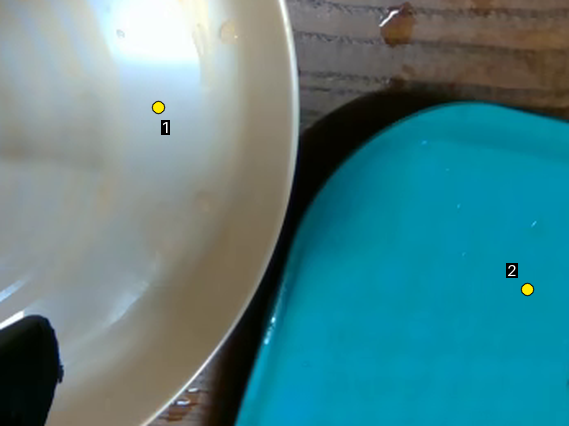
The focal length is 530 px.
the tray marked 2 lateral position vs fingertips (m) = 0.08 right
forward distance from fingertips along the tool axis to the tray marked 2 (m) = 0.08
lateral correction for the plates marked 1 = left
